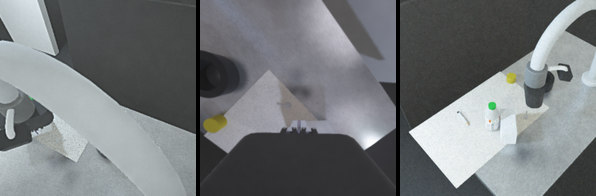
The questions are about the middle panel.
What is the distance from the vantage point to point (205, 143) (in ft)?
1.843

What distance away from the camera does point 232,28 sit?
0.250m

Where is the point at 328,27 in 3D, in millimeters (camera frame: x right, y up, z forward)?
(83, 190, 249)

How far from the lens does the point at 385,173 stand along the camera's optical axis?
1176mm

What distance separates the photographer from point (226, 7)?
0.239 metres

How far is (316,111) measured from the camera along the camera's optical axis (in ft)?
0.999

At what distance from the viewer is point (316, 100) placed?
0.296 metres

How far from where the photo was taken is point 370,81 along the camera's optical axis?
0.928 ft

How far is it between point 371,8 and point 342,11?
14.8 cm

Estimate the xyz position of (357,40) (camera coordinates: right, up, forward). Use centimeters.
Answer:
(31.5, 30.5, 48.3)

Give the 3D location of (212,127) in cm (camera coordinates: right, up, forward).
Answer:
(-25.2, -8.6, 27.9)

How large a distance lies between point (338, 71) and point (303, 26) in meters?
0.157

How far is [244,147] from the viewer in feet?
0.264

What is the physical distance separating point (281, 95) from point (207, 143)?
0.627 metres

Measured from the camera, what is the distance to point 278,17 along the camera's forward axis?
0.244 meters

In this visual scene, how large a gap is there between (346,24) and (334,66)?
36.9 cm
